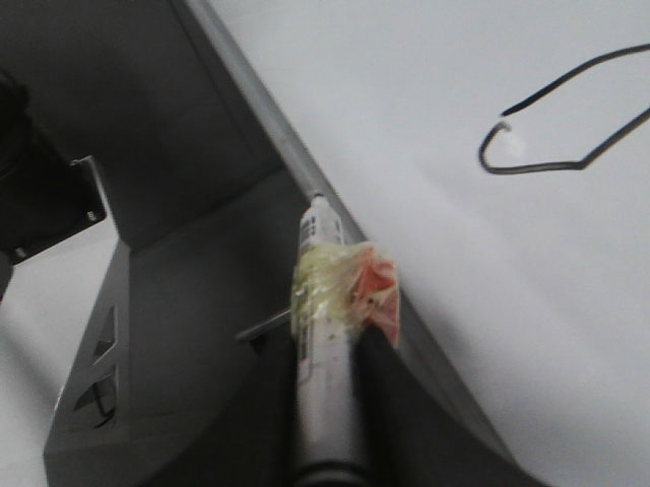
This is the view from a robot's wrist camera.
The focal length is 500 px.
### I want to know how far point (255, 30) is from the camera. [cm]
35.8

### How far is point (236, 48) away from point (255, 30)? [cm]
2.7

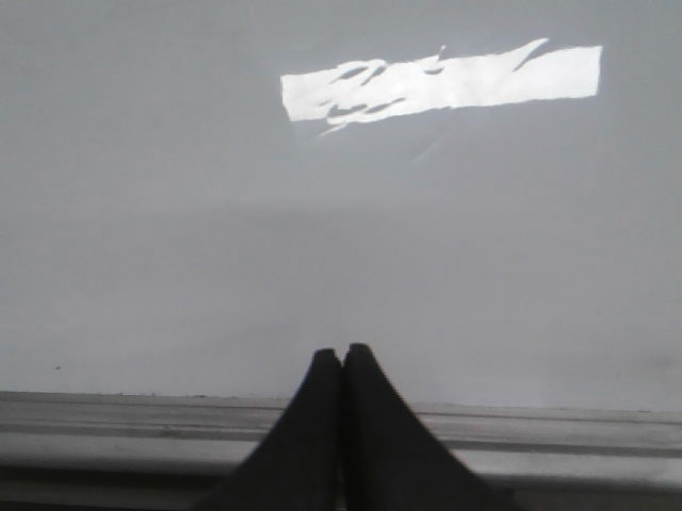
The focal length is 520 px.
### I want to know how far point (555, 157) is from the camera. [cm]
16.4

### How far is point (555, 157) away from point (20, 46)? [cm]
18.4

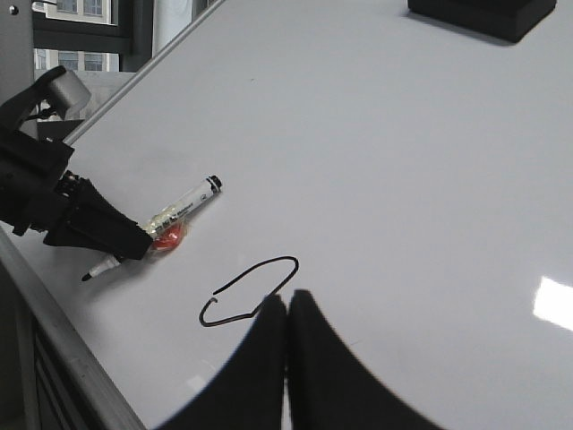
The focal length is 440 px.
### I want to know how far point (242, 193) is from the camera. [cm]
39.0

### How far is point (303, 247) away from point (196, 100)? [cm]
25.6

